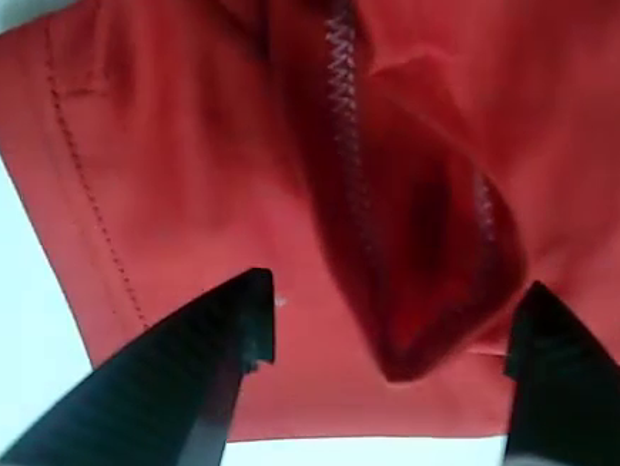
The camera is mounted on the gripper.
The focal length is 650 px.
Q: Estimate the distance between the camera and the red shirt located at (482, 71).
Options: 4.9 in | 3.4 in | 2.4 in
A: 4.9 in
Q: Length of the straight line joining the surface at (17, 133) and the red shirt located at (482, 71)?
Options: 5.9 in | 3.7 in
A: 3.7 in
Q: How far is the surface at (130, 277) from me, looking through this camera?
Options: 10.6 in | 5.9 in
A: 5.9 in
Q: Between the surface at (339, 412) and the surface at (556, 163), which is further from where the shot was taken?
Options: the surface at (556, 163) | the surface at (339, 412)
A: the surface at (339, 412)
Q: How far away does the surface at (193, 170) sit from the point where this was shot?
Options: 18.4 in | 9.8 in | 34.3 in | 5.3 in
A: 5.3 in
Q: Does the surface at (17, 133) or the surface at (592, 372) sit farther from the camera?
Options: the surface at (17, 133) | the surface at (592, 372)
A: the surface at (17, 133)
